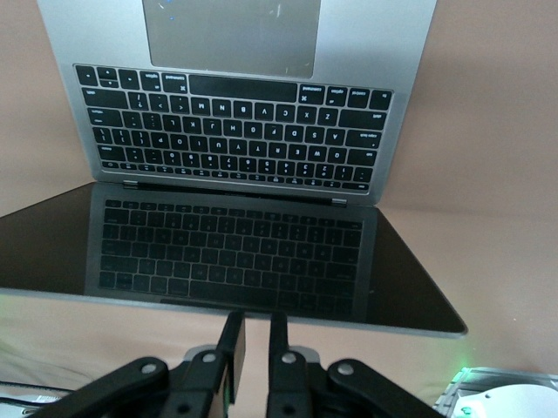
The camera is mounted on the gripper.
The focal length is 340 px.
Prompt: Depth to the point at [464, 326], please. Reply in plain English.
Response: From the lens, the point at [464, 326] is about 159 millimeters away.

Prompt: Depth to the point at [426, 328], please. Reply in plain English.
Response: From the lens, the point at [426, 328] is about 156 millimeters away.

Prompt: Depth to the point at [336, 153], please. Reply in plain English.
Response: From the lens, the point at [336, 153] is about 320 millimeters away.

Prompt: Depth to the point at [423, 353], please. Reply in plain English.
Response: From the lens, the point at [423, 353] is about 510 millimeters away.

